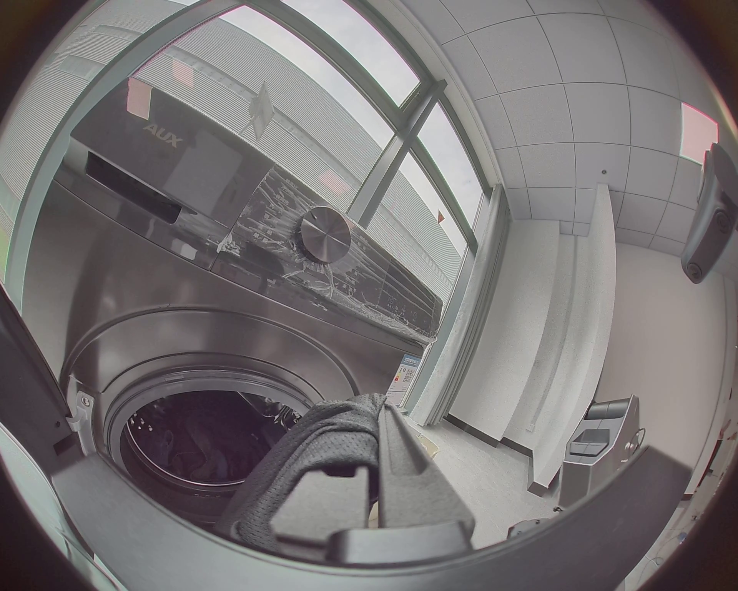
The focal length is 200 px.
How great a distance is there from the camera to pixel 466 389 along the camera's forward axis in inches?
81.00

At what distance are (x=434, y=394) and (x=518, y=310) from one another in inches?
55.02

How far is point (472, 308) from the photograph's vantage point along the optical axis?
5.919ft

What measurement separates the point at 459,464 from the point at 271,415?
1.49 m

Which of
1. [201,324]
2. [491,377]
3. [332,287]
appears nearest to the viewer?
[201,324]

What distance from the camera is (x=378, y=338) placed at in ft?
0.94

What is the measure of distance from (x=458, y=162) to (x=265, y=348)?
226.4 centimetres

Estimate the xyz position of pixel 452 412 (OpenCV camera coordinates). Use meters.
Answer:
(1.000, 1.394, 2.048)

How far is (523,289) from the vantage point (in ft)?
6.63

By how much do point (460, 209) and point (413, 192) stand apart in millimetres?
675

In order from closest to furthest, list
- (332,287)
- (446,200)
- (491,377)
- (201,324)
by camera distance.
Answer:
(201,324), (332,287), (446,200), (491,377)

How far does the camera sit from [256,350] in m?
0.19

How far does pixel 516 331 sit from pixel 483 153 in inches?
79.51

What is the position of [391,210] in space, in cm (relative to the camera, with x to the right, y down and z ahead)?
(16.0, -56.9, 129.0)

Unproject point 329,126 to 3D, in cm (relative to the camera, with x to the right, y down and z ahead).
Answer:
(-22.1, -96.4, 92.8)

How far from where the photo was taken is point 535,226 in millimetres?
2109

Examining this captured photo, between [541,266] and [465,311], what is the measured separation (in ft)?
4.16

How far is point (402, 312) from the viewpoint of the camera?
0.988 feet

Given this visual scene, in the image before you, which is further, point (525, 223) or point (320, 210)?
point (525, 223)

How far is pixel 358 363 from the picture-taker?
274mm

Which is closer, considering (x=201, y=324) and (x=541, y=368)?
(x=201, y=324)

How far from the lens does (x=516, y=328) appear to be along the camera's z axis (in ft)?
6.39

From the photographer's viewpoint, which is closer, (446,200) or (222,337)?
(222,337)
